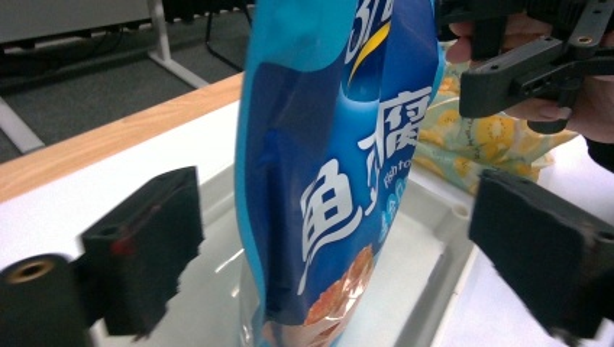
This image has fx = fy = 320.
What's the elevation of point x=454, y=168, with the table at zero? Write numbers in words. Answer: one inch
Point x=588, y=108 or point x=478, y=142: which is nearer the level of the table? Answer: point x=478, y=142
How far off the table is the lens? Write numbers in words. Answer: nine inches
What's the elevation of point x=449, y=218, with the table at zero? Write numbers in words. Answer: one inch
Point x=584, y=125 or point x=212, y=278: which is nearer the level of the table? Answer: point x=212, y=278
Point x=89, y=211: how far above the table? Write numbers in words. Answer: zero inches
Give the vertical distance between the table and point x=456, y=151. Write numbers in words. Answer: one inch
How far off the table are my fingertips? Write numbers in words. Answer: six inches
